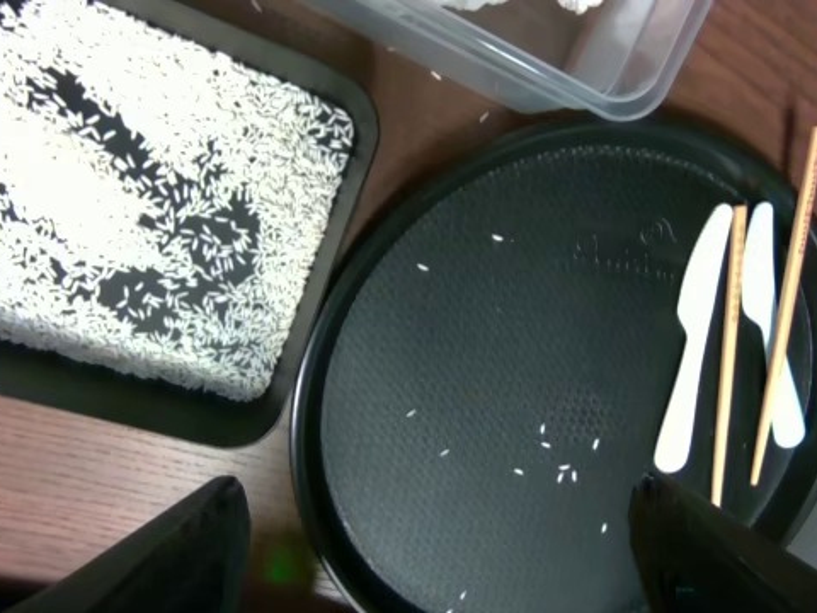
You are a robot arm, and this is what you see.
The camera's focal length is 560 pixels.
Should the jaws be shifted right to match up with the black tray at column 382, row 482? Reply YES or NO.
NO
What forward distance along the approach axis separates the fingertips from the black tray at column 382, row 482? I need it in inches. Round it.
7
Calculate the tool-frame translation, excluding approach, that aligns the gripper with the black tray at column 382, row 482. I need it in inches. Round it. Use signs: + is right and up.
-1, -7
